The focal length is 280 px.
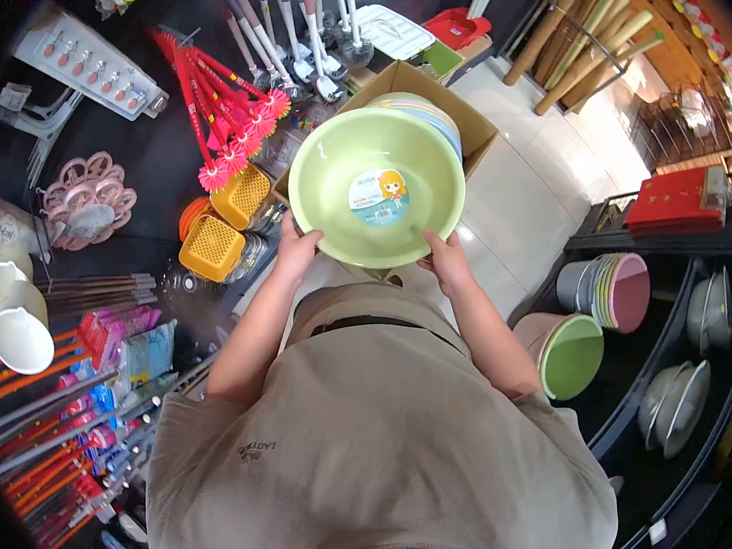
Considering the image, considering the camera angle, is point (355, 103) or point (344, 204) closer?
point (344, 204)

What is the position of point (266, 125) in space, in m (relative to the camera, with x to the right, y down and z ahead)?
(-0.295, -0.437, 0.710)

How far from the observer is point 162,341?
0.91 meters

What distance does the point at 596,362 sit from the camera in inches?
37.90

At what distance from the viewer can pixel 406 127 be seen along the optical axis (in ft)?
1.79

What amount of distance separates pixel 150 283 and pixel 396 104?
1040 mm

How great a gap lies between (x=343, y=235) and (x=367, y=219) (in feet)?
0.22

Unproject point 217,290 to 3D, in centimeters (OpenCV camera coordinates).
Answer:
(-69.5, 7.4, 118.9)

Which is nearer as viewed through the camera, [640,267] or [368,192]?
[368,192]

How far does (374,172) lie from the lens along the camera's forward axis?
2.074 feet

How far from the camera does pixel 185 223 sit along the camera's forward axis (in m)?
1.05

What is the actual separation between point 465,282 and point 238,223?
0.95 metres

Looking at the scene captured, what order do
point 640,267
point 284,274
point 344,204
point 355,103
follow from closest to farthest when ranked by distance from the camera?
point 284,274
point 344,204
point 355,103
point 640,267

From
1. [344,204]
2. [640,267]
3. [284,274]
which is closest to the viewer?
[284,274]

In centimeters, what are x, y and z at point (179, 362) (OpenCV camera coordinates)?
(-97.8, 45.1, 118.3)

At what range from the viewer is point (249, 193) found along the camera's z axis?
1.05 meters

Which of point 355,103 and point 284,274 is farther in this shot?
point 355,103

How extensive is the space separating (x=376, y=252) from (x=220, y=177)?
492 millimetres

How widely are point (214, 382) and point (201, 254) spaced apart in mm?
867

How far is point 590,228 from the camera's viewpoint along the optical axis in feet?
4.70

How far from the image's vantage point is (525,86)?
4.853ft

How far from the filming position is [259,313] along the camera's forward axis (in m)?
0.39

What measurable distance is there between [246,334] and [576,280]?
142.2 cm
